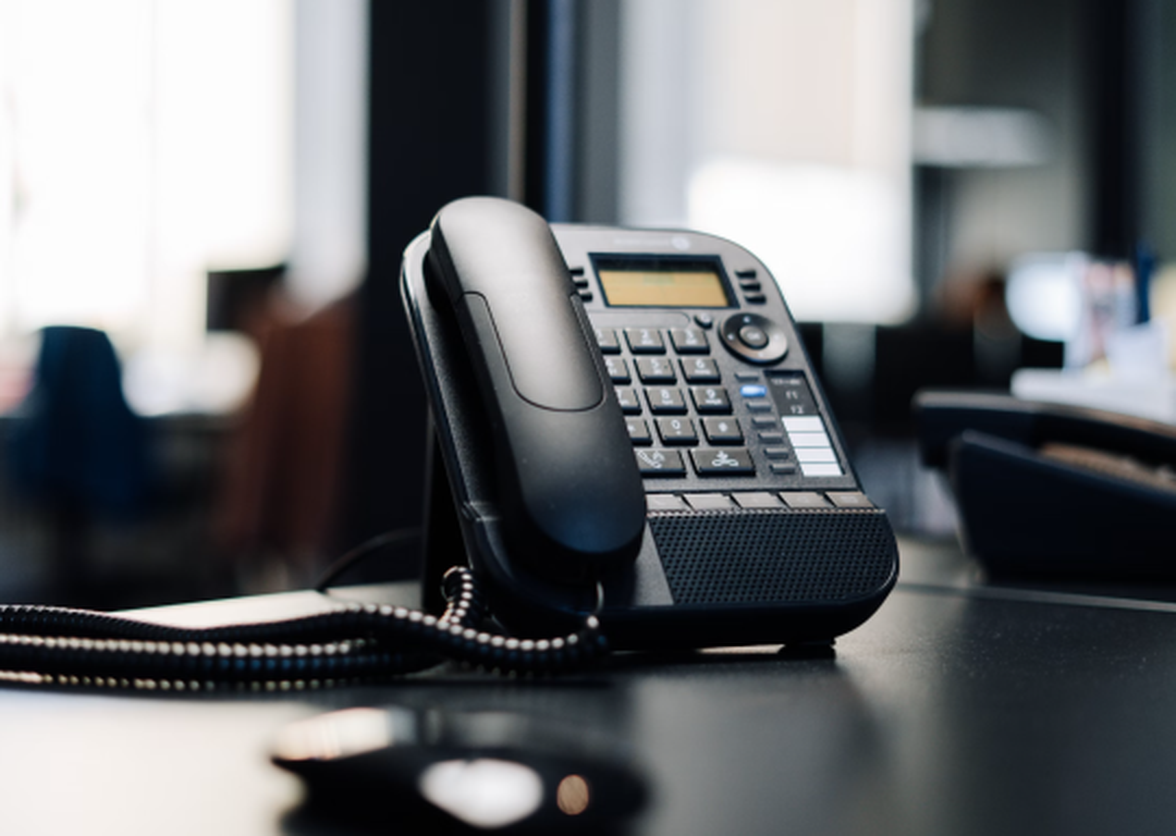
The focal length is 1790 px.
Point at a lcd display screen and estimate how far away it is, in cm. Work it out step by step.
Location: (663, 284)
Endpoints: (597, 273), (726, 288)
Span in the image = sqrt((726 - 597)**2 + (288 - 273)**2) = 130 px
Real span ~ 5.8 cm
Depth = focal length * real span / span in the image = 1790 * 5.8 / 130 = 79.9 cm
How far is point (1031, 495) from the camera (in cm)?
95.1
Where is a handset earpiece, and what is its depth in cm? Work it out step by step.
Location: (539, 390)
Endpoints: (478, 199), (595, 573)
Span in the image = sqrt((595 - 478)**2 + (573 - 199)**2) = 392 px
Real span ~ 15.5 cm
Depth = focal length * real span / span in the image = 1790 * 15.5 / 392 = 70.8 cm
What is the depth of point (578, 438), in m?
0.70
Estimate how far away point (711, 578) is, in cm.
69.9
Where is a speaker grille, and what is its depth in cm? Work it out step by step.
Location: (774, 556)
Endpoints: (660, 556), (896, 554)
Span in the image = sqrt((896 - 660)**2 + (556 - 554)**2) = 236 px
Real span ~ 9.3 cm
Depth = focal length * real span / span in the image = 1790 * 9.3 / 236 = 70.5 cm
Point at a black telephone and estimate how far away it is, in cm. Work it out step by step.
Location: (632, 438)
Endpoints: (414, 242), (854, 625)
Span in the image = sqrt((854 - 414)**2 + (625 - 242)**2) = 583 px
Real span ~ 23.7 cm
Depth = focal length * real span / span in the image = 1790 * 23.7 / 583 = 72.8 cm
